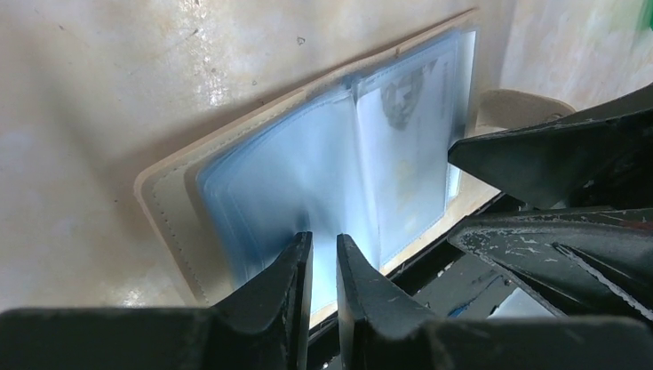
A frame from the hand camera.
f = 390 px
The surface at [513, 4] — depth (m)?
0.187

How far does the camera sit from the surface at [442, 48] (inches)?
6.3

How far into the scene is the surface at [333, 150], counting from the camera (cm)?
13.9

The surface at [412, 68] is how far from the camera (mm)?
152

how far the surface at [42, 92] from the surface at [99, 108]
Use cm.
1.2

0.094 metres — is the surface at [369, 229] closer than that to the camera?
no

